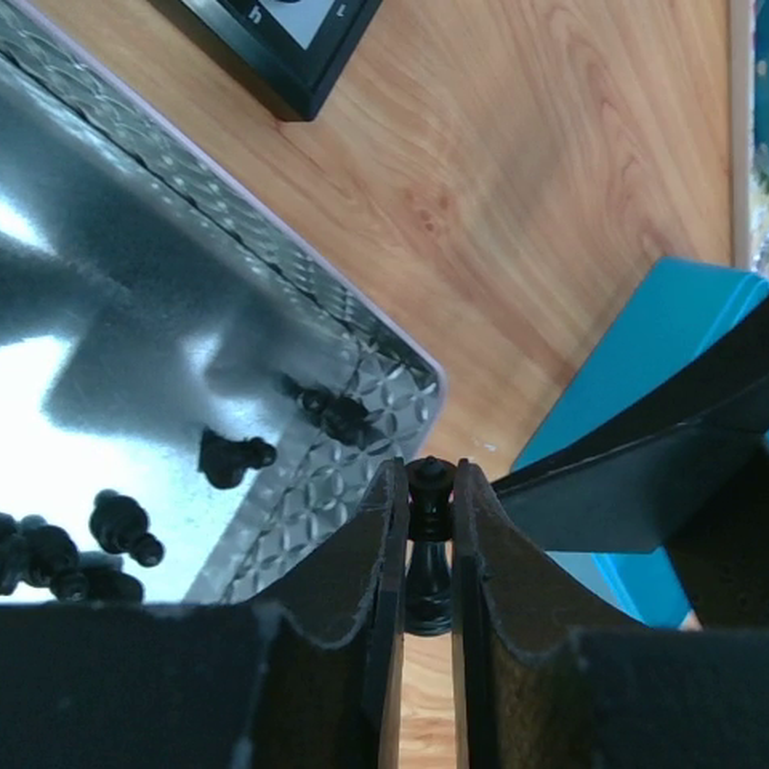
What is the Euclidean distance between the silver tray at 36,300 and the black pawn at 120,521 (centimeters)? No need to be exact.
7 centimeters
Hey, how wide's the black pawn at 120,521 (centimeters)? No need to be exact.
2 centimeters
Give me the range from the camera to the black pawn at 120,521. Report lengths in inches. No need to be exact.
8 inches
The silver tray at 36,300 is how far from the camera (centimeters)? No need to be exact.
17 centimeters
